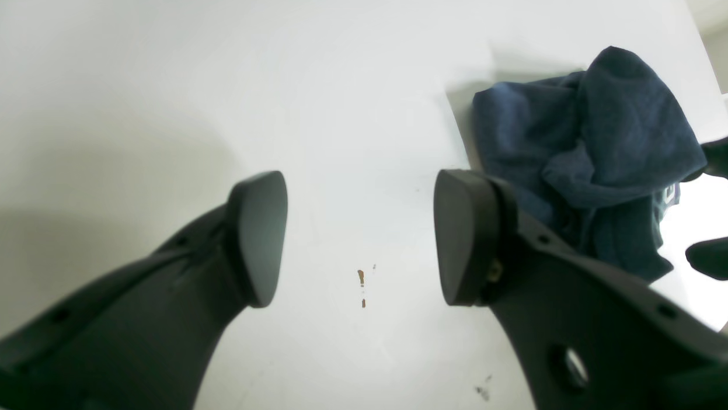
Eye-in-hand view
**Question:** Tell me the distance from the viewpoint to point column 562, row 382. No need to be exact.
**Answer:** about 7 centimetres

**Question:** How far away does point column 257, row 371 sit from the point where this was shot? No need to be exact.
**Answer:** about 16 centimetres

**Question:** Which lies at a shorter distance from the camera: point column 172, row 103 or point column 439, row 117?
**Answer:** point column 172, row 103

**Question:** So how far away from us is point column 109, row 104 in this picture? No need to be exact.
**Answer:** about 16 centimetres

